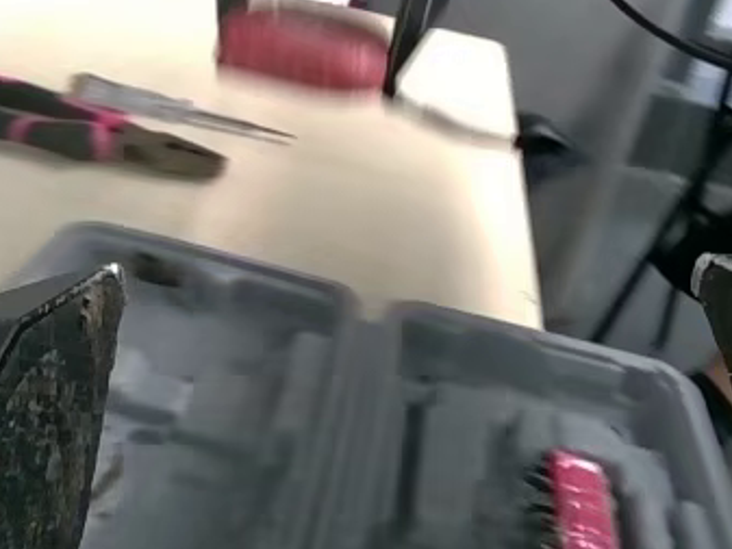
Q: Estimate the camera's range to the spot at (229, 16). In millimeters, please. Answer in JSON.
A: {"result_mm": 281}
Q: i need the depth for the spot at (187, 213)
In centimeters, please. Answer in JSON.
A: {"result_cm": 37.7}
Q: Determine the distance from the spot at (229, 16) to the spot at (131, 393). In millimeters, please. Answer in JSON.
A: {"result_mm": 127}
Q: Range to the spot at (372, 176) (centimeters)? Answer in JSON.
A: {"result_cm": 44.9}
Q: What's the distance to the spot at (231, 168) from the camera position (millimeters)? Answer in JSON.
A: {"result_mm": 424}
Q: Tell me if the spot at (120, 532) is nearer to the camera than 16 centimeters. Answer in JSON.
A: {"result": false}
